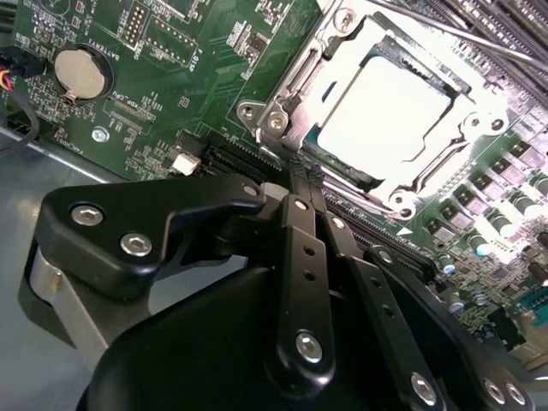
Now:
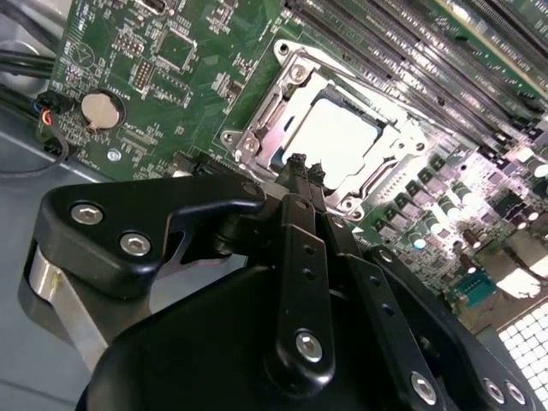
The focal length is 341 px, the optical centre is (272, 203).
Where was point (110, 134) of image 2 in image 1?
[94, 106]
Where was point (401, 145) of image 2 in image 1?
[474, 122]
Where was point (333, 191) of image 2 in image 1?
[381, 182]
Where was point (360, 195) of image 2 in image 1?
[413, 188]
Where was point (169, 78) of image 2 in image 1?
[170, 29]
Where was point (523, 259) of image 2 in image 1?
out of view
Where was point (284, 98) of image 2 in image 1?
[324, 57]
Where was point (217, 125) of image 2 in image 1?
[234, 94]
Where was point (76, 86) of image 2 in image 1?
[48, 40]
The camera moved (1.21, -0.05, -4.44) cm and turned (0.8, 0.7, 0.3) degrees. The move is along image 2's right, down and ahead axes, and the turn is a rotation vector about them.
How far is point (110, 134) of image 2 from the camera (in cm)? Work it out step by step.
Same point in image 1: (94, 106)
Lens distortion: small
Corrected for the turn = (94, 106) rotated by (-0.8, -0.7, -0.3) degrees = (89, 111)
Parallax in y = 111 − 134 = -23 px
Pixels from centre = 111 − 203 = -92 px
Depth = (focal length × move down − pixels from centre × move ahead) / parallax = (341 × (-0.05) − (-92) × (-4.44)) / (-23) = (-17.05 − 408.48) / (-23) = -425.53 / (-23) = 18.5 cm
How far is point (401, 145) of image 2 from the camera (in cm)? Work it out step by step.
Same point in image 1: (474, 122)
Lens distortion: small
Corrected for the turn = (474, 122) rotated by (-0.8, -0.7, -0.3) degrees = (467, 127)
Parallax in x = 467 − 401 = 66 px
Pixels from centre = 467 − 272 = 195 px
Depth = (focal length × move right − pixels from centre × move ahead) / parallax = (341 × 1.21 − 195 × (-4.44)) / 66 = (412.61 − (-865.8)) / 66 = 1278.41 / 66 = 19.4 cm
